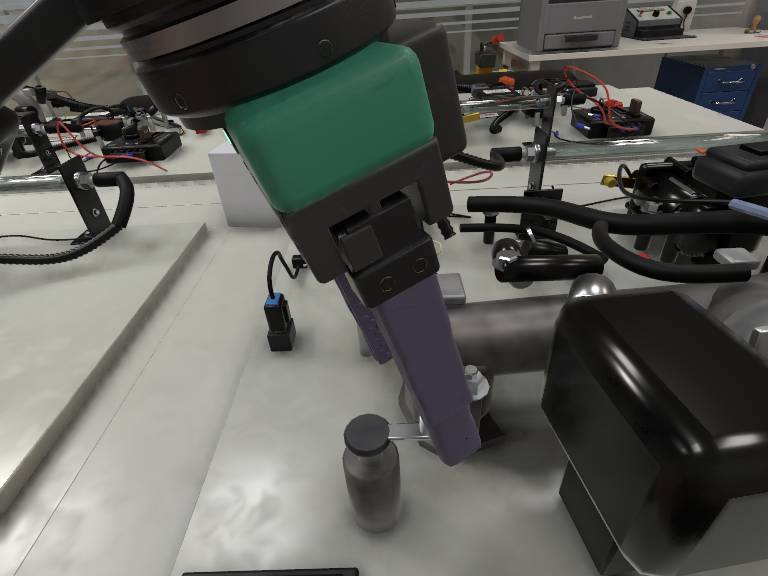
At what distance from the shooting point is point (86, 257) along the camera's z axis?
0.574 metres

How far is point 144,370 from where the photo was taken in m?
0.412

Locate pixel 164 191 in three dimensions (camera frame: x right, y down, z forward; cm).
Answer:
(-40.4, -17.7, 80.2)

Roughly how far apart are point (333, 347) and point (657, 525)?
283 millimetres

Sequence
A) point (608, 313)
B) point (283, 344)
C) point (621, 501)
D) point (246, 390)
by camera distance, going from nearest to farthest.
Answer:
point (621, 501)
point (608, 313)
point (246, 390)
point (283, 344)

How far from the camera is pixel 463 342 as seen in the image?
27.7 centimetres

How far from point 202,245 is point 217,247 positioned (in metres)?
0.025

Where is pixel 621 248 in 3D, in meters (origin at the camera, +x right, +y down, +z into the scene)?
(0.169, -0.028, 0.310)

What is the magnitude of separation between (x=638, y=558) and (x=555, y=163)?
0.744 m

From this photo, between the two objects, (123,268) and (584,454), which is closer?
(584,454)

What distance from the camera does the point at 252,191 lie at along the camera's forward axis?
0.622 metres

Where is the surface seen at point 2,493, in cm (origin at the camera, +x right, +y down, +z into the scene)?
(-26.3, 14.2, 30.1)

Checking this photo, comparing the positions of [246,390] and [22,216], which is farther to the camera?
[22,216]

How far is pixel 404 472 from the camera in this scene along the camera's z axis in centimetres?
29.4

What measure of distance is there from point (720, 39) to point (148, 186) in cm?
255.0

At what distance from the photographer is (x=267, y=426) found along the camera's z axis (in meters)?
0.332

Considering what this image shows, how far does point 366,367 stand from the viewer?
0.378m

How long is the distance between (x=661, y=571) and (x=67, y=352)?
0.482m

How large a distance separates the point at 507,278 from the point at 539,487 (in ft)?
0.446

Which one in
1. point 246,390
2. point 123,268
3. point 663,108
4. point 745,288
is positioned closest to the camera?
point 745,288

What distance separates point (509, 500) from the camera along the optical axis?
27.4 cm

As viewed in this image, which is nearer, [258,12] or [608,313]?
[258,12]

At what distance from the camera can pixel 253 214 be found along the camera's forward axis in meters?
0.643
